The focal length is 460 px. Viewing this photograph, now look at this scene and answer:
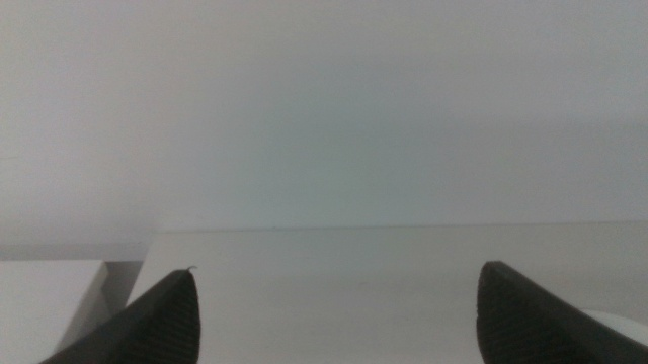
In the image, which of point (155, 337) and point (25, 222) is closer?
point (155, 337)

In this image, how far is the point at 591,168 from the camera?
662mm

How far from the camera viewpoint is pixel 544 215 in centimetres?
69.7

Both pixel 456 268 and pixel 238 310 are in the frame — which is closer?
pixel 238 310

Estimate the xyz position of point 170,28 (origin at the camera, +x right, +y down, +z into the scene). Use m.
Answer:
(-0.176, -0.177, 0.532)

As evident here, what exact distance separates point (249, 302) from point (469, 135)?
361 millimetres

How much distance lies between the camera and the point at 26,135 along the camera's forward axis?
58.9cm

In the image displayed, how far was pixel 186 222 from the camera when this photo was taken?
67.0 cm

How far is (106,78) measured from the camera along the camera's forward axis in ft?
1.83

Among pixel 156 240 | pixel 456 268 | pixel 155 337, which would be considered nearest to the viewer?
pixel 155 337

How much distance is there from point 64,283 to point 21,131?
202 millimetres

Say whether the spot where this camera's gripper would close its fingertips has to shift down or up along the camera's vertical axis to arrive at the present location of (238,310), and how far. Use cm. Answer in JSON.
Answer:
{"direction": "down", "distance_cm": 12.5}

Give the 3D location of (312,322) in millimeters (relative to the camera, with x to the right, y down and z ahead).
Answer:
(-13, 166, 542)

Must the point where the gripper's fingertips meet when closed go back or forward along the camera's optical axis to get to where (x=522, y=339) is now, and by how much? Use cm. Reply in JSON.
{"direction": "back", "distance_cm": 2.3}

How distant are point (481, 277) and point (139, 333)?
81mm

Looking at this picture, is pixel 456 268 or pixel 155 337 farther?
pixel 456 268

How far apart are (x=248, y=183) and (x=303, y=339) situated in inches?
8.96

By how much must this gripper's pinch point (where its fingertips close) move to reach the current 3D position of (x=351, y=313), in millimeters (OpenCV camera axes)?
(30, 128, 434)

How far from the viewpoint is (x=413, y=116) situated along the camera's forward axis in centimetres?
60.0

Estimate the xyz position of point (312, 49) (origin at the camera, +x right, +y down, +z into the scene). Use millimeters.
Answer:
(-13, -160, 550)

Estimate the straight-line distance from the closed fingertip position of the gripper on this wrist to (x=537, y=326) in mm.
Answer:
48

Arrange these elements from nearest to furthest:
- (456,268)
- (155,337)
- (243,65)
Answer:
(155,337), (243,65), (456,268)

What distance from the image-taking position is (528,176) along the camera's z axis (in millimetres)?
659

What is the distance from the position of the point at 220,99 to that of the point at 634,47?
523 mm

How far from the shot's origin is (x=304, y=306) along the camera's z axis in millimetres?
562

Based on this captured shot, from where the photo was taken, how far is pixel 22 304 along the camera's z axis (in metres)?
0.56

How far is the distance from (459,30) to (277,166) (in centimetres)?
28.6
